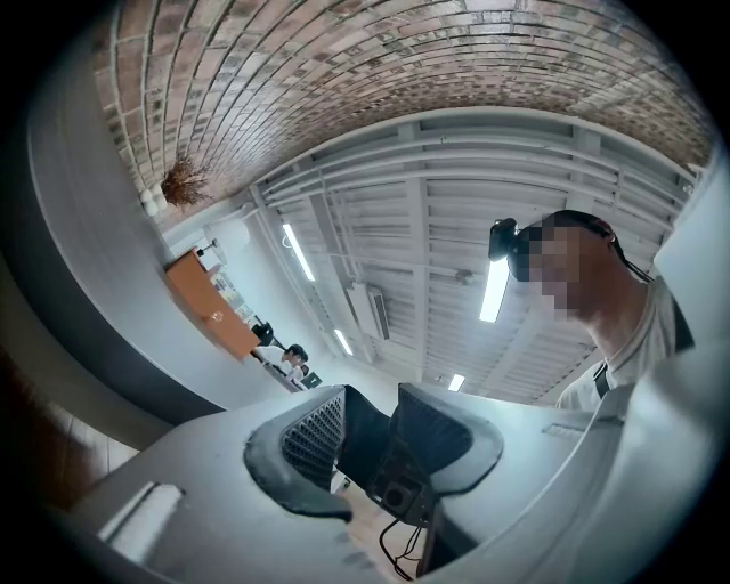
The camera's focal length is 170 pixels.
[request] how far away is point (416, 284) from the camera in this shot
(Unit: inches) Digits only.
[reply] 97.9
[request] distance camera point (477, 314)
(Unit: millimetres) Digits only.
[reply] 2341
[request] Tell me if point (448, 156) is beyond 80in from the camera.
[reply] no
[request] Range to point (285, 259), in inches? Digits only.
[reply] 129.5
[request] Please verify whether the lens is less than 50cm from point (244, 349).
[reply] yes
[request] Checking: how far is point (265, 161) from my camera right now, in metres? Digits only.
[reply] 1.320
